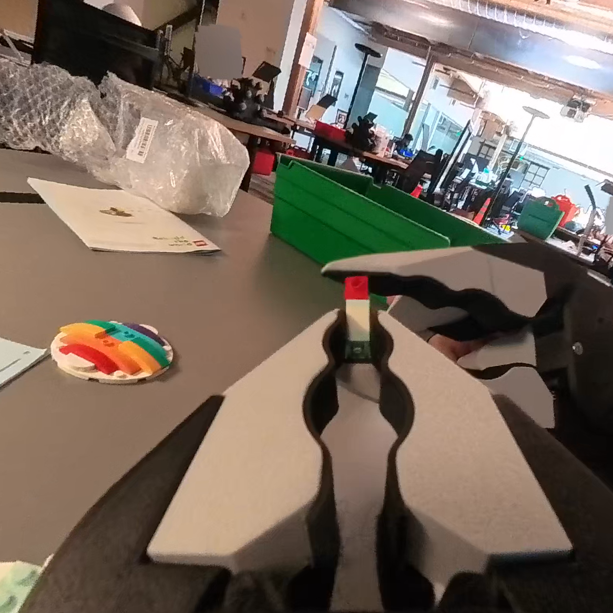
Prompt: Distance of the spot at (151, 557) from camera < 4 centimetres?
Response: nope

Prompt: how far away is the spot at (295, 233) from the spot at (24, 162)
Answer in cm. A rough figure will do. Don't use digits.
Response: thirty-two centimetres

Prompt: What's the straight distance from the spot at (151, 557) over to the spot at (284, 174)? Answer in cm. A rough figure will do. Don't use digits.
Response: fifty-six centimetres

Prompt: depth of the spot at (327, 486)
Answer in cm. A rough figure will do. Don't use digits.
Response: seven centimetres

Prompt: How far off is the spot at (584, 48) from whoever took this picture? Answer in cm. A rough figure will do. Don't use digits.
Response: four hundred eighty-one centimetres

